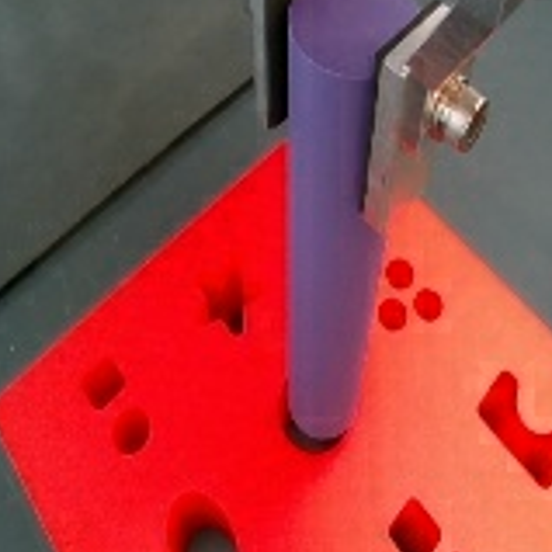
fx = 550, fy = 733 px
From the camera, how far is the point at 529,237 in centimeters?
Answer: 36.2 cm
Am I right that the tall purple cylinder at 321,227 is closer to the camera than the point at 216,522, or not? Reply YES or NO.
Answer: YES
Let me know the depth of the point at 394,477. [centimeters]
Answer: 25.0 cm
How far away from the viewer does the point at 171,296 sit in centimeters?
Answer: 29.1 cm
